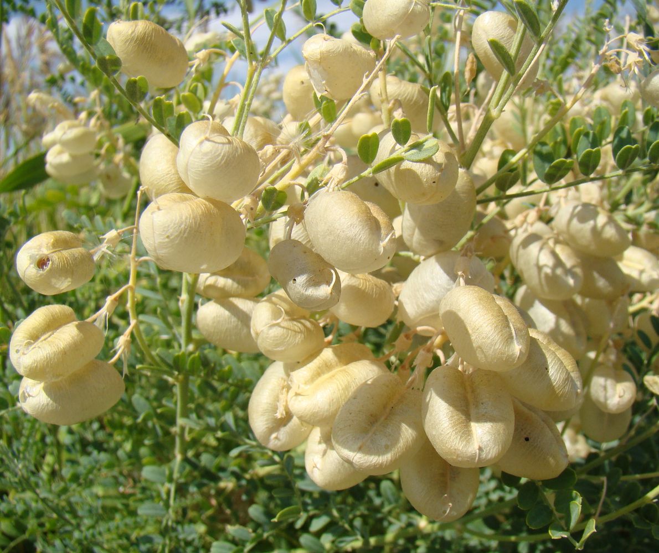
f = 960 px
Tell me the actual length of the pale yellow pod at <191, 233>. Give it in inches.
0.9 inches.

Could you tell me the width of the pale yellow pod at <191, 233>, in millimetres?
16 millimetres.

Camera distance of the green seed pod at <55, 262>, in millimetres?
222 millimetres.

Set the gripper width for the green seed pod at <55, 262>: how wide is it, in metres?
0.015 metres.

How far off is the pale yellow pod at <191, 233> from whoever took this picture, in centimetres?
20.3 centimetres.

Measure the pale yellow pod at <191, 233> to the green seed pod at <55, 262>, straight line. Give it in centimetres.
4.0 centimetres.

